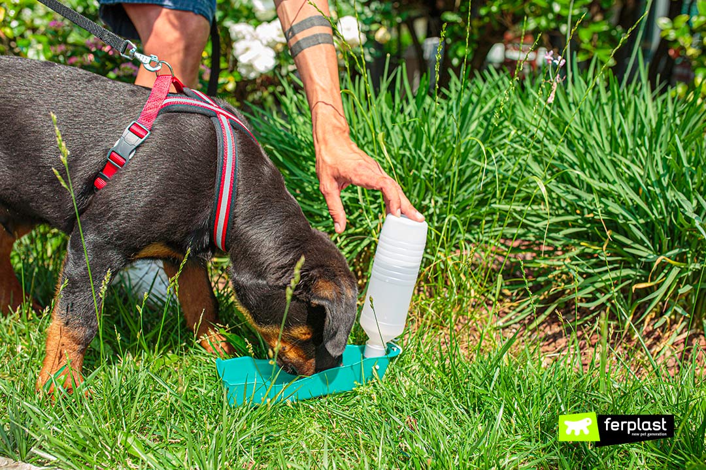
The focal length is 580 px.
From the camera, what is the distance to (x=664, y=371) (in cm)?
244

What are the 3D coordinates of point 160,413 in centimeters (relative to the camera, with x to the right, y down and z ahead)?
(-68, 63, 205)

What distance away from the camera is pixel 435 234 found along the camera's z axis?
9.93 ft

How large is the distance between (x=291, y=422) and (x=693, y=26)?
386 centimetres

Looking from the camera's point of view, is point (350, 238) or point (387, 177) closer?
point (387, 177)

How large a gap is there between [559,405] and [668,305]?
45.5 inches

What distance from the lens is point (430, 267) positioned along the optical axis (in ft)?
9.30

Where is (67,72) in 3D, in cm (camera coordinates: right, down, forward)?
(-117, -67, 238)

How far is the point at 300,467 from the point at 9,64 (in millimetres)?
1980

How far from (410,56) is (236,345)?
5764 mm

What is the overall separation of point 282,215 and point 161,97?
65cm

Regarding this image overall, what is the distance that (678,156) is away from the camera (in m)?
2.92

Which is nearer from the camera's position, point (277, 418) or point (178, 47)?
point (277, 418)

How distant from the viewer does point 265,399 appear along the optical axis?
6.53 feet

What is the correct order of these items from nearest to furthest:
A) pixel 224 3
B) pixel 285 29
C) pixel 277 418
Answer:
pixel 277 418 < pixel 285 29 < pixel 224 3

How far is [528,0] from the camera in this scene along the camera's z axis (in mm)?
4828

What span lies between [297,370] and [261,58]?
2547 mm

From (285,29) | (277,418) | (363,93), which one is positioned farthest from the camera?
(363,93)

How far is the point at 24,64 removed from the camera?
2377mm

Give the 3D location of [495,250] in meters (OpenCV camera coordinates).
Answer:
(0.67, 0.08, 2.74)

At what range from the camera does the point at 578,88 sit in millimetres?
3744

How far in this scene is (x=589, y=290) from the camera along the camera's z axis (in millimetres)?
2738
